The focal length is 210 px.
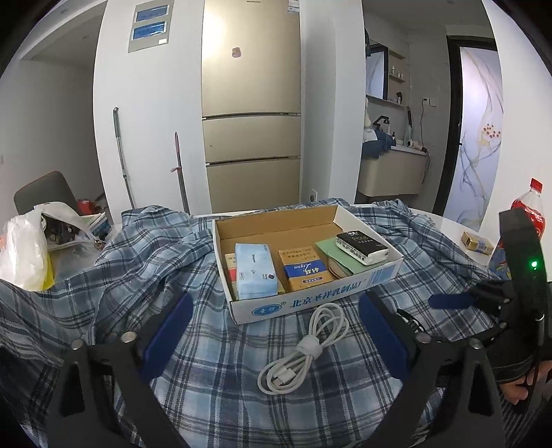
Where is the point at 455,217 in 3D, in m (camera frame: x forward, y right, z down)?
(1.473, 1.708, -0.138)

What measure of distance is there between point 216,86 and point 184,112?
557 mm

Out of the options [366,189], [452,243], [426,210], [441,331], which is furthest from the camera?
[426,210]

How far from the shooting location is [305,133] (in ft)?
5.14

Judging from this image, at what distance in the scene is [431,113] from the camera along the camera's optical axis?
4.562 ft

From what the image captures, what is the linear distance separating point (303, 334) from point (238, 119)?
1.03m

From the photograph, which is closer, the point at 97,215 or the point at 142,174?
the point at 97,215

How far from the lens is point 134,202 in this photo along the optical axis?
4.703ft

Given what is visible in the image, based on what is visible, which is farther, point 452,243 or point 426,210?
point 426,210

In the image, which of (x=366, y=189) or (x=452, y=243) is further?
(x=366, y=189)

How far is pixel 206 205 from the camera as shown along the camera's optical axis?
1.65 metres

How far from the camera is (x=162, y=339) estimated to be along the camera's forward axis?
64 millimetres

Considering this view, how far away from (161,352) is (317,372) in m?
0.16

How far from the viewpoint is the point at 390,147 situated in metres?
1.28

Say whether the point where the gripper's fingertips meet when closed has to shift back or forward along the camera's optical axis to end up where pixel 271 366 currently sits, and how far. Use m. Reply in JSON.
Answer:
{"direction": "forward", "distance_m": 0.040}

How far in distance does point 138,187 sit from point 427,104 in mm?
2726

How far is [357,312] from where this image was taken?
229 millimetres

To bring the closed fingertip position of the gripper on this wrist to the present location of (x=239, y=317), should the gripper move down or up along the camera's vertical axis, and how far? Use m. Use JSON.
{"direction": "down", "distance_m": 0.054}

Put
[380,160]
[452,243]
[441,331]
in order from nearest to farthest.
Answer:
[441,331]
[452,243]
[380,160]

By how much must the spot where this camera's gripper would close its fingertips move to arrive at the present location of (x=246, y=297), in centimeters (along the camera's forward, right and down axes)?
(7.2, -2.9, 3.0)

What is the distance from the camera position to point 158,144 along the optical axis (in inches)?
50.68

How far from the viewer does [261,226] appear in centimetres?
37.0

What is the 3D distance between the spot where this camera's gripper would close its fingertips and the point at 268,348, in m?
0.10

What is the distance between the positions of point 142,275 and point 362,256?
0.993ft

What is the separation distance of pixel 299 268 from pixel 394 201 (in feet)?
1.32

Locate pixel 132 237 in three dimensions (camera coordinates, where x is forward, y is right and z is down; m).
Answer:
(0.313, -0.252, 0.010)

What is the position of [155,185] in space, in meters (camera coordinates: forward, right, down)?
(1.430, -0.940, -0.368)
